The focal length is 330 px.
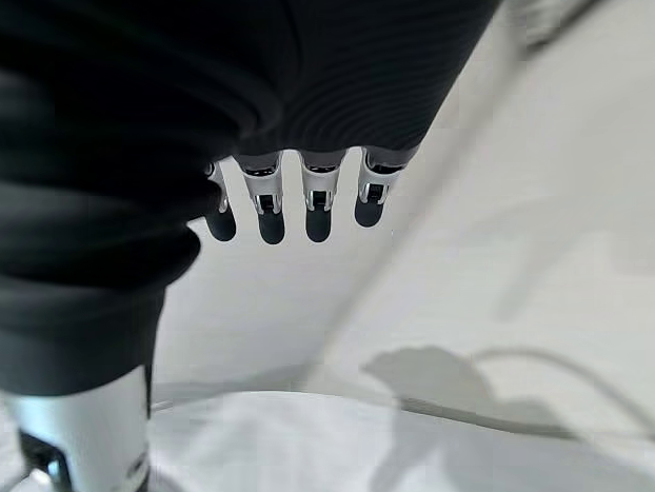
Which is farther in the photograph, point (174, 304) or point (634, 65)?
point (174, 304)

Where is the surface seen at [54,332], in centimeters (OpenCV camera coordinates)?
(-5.5, 1.7, 6.3)

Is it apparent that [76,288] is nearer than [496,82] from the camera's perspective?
Yes

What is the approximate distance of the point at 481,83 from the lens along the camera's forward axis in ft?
1.61

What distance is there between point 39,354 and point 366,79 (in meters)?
0.09

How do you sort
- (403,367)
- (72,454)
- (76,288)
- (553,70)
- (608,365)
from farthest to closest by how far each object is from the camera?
(553,70), (403,367), (608,365), (72,454), (76,288)

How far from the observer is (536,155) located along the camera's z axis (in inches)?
15.51

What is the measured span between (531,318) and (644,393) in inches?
3.74

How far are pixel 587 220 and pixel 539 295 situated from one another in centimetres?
8.1

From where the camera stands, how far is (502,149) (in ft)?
1.44

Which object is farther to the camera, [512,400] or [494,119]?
[494,119]

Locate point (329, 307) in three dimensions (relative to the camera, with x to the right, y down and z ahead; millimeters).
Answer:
(2, 101, 540)

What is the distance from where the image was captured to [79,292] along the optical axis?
0.195ft

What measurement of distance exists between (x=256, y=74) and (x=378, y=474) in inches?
10.59

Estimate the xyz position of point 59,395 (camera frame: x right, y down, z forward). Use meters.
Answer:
(-0.063, 0.035, 0.073)

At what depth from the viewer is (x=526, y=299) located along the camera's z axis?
1.013 feet

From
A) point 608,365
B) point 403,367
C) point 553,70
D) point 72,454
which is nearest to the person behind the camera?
point 72,454

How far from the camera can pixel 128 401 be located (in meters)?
0.09

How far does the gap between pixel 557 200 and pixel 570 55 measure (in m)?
0.23

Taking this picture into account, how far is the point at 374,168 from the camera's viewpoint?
14.7 cm

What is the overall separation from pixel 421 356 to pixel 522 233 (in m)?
0.16

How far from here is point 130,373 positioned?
81 mm

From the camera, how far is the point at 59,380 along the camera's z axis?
71 millimetres
